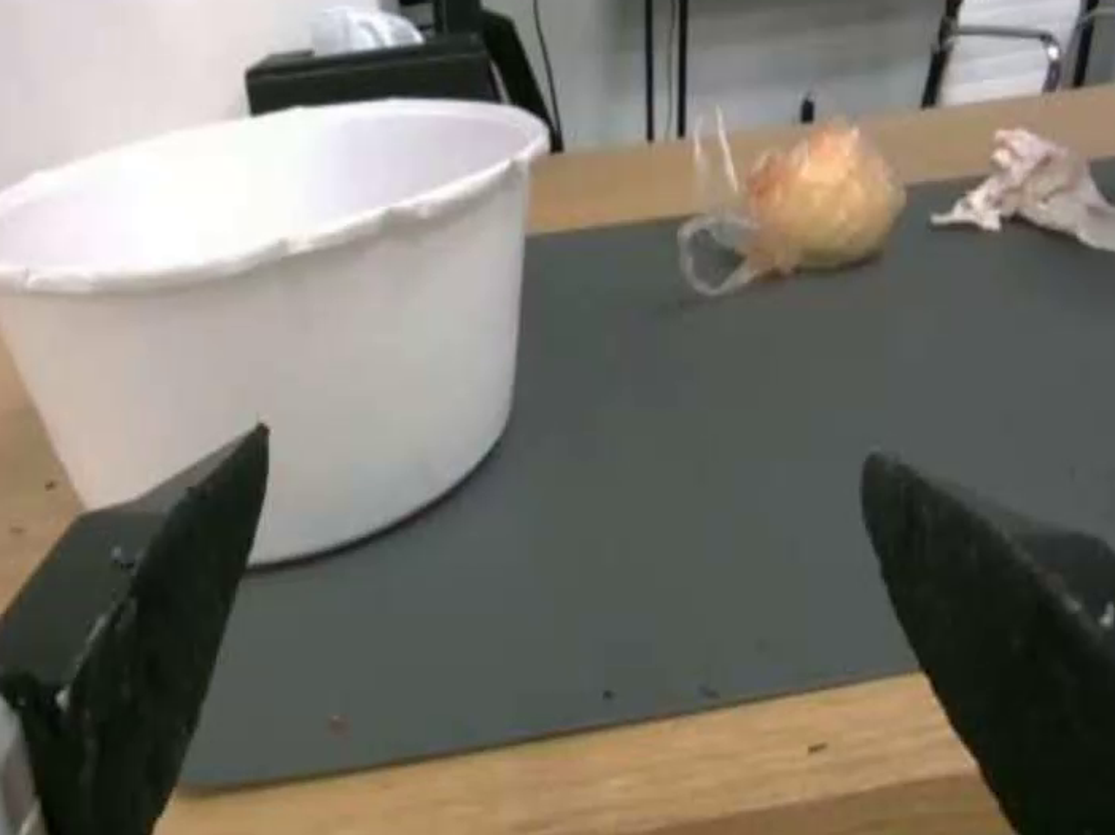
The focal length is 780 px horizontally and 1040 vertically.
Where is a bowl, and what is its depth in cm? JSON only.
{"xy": [264, 317], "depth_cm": 22.6}
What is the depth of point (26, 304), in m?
0.23
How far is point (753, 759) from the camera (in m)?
0.20
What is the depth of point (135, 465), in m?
0.25
